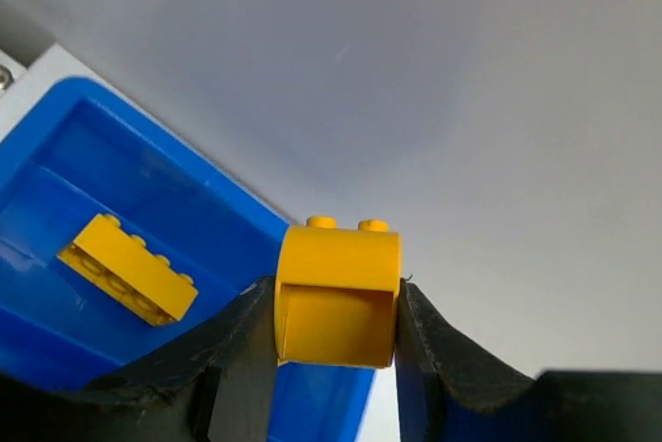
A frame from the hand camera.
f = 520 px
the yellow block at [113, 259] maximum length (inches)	2.4
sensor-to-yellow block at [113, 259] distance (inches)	9.8
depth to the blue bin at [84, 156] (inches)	9.6
